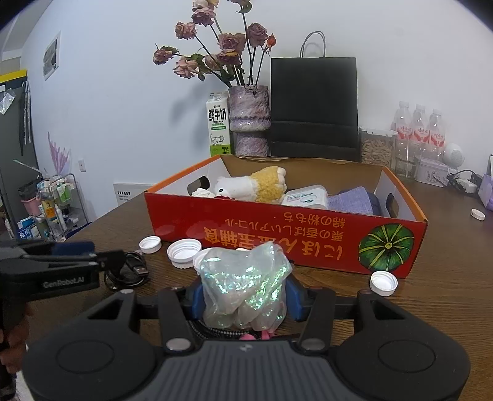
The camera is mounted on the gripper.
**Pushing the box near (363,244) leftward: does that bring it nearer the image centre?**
yes

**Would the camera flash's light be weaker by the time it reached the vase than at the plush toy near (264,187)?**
yes

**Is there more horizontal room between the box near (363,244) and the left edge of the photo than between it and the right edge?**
yes

